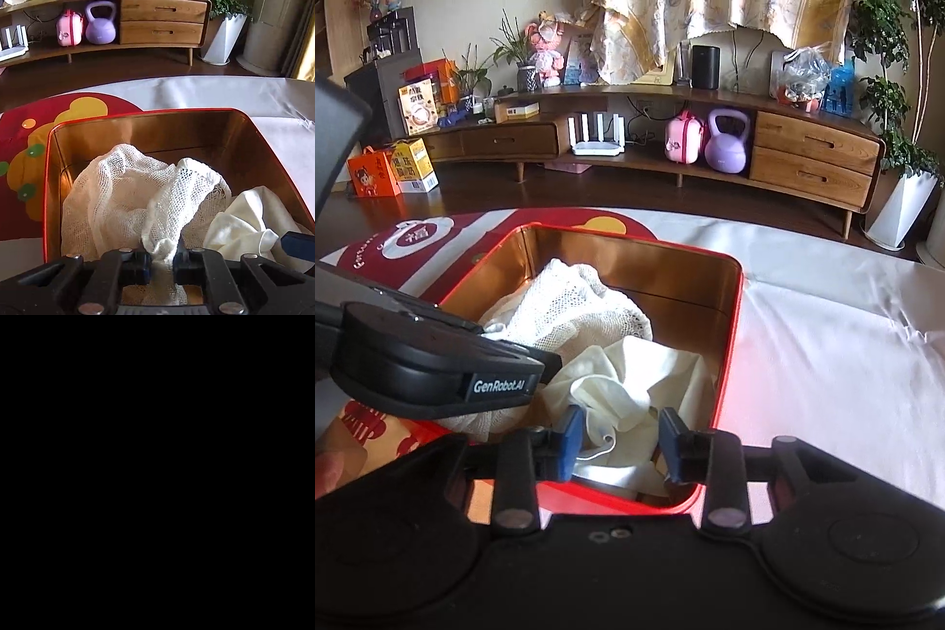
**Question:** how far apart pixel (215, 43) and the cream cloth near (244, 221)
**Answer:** approx 1.502 m

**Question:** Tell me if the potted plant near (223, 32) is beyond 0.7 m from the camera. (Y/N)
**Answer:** Y

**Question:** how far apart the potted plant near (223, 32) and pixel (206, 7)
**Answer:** About 0.211 m, straight-line.

